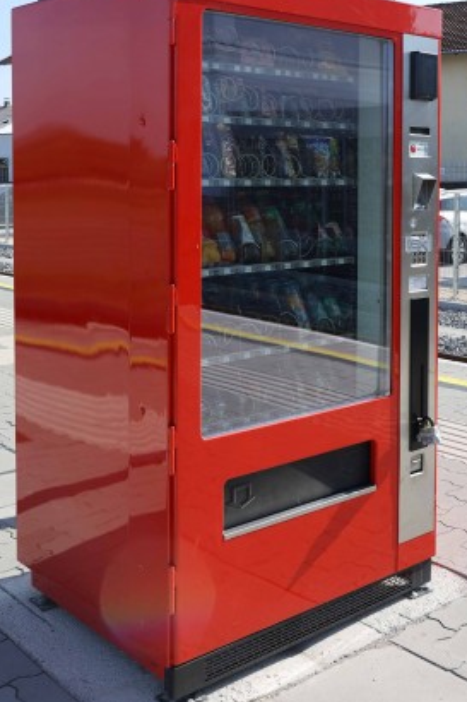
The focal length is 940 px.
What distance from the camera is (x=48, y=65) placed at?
3436 mm

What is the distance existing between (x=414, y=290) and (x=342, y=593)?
46.9 inches

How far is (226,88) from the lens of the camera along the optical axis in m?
3.26

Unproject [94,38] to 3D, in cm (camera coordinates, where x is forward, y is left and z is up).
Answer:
(317, 47, 106)

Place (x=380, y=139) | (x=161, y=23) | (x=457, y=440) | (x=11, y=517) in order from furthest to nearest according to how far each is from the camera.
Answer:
(x=457, y=440) → (x=11, y=517) → (x=380, y=139) → (x=161, y=23)

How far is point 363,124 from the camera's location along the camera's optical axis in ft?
11.9

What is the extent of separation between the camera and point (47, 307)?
3.62 metres

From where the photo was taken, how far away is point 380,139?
3568 millimetres

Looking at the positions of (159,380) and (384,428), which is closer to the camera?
(159,380)

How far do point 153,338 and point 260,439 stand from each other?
55 centimetres

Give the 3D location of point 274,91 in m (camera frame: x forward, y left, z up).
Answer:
(3.47, -0.15, 0.97)

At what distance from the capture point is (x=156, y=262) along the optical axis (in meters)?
2.97

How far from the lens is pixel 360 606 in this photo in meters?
3.74

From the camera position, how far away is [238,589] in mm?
3259

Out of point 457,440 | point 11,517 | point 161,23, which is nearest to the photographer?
point 161,23

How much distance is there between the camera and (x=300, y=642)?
11.6ft

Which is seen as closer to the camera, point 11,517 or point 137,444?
point 137,444

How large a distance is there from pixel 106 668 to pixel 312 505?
3.01 feet

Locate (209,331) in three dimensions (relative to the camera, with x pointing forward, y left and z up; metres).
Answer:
(3.32, 0.08, 0.07)

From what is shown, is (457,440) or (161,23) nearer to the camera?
(161,23)

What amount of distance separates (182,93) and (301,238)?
101 cm

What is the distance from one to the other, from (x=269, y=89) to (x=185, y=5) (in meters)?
0.73

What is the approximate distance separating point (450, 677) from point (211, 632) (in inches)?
33.5
